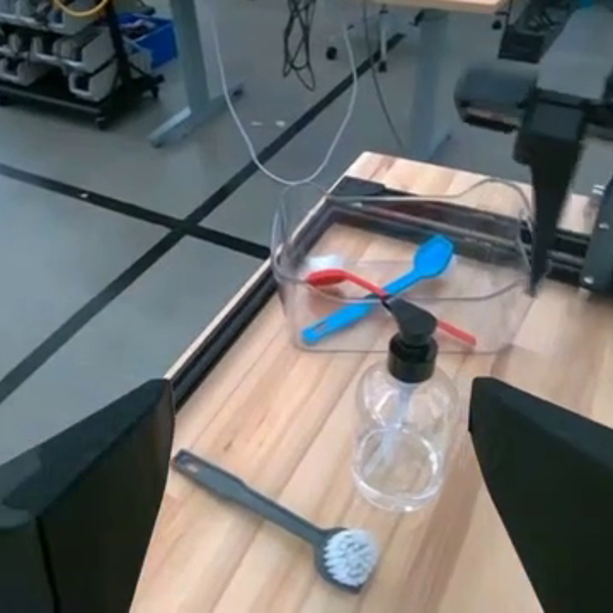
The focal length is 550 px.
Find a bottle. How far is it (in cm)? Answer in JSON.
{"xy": [406, 394], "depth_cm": 36.5}
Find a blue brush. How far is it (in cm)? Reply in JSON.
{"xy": [433, 257], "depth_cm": 60.9}
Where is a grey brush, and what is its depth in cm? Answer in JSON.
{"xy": [346, 550], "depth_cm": 39.2}
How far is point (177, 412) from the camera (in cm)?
53.2
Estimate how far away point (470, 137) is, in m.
2.498
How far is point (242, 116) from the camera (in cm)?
283.5
